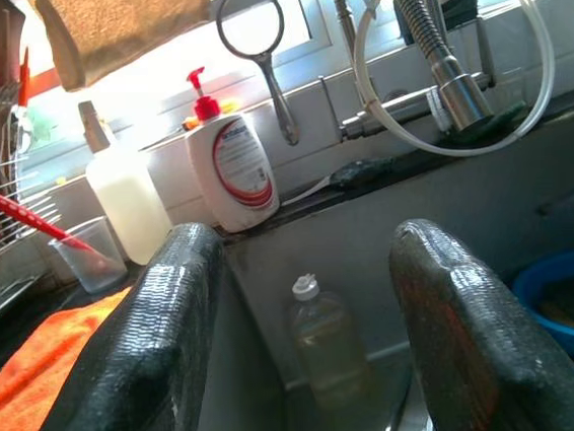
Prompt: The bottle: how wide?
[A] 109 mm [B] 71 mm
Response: [B] 71 mm

